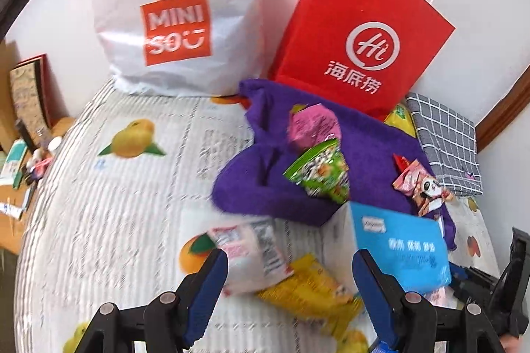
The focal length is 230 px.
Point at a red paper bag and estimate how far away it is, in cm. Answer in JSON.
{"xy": [360, 38], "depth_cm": 25.3}
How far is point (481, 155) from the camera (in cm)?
56.5
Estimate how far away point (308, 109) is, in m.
0.263
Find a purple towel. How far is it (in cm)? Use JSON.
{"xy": [252, 185], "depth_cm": 20.3}
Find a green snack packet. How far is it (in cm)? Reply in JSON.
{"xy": [321, 169], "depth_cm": 23.9}
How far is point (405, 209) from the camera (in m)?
0.317
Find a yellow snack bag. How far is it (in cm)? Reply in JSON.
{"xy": [311, 295], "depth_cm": 16.4}
